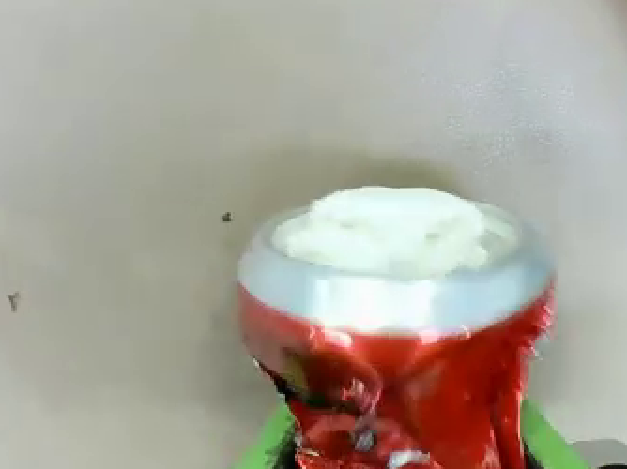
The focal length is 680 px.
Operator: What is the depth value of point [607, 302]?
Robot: Maybe 148 mm.
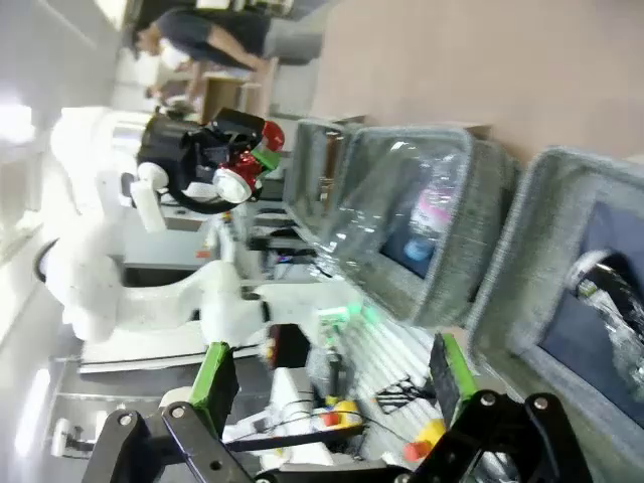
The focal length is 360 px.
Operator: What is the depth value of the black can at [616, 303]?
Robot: Maybe 222 mm.
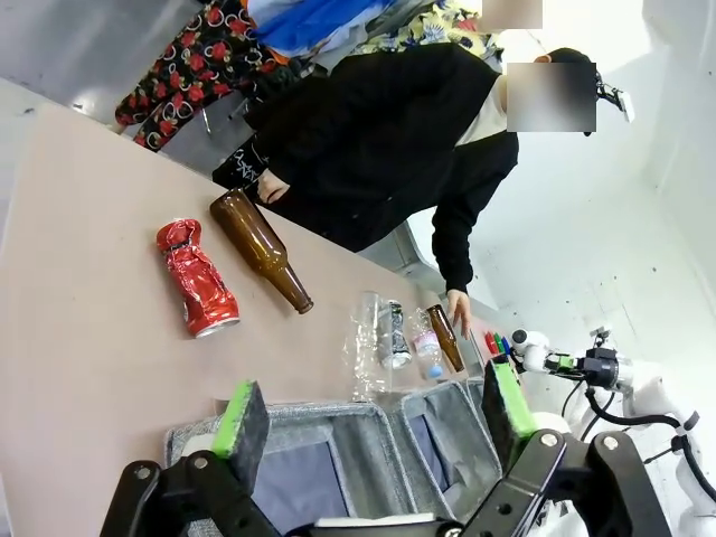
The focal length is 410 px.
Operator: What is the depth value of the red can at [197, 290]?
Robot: Maybe 394 mm.
